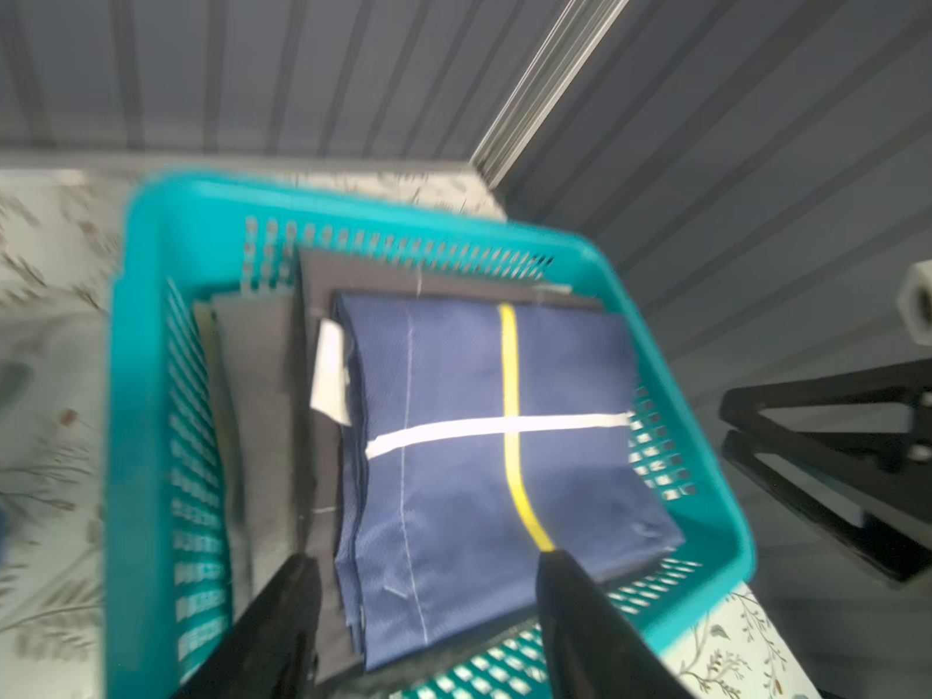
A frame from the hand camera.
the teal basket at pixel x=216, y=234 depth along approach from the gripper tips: 6 inches.
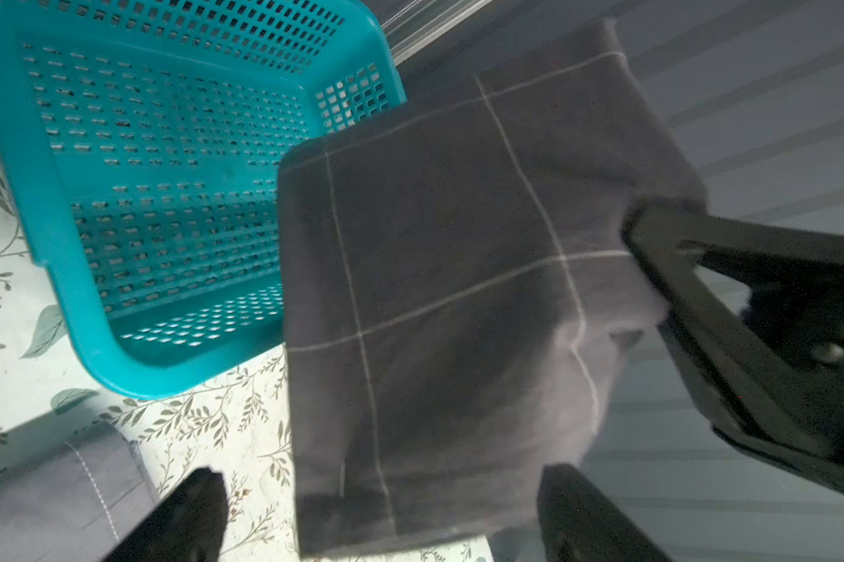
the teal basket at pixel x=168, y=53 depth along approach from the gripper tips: 12 inches.
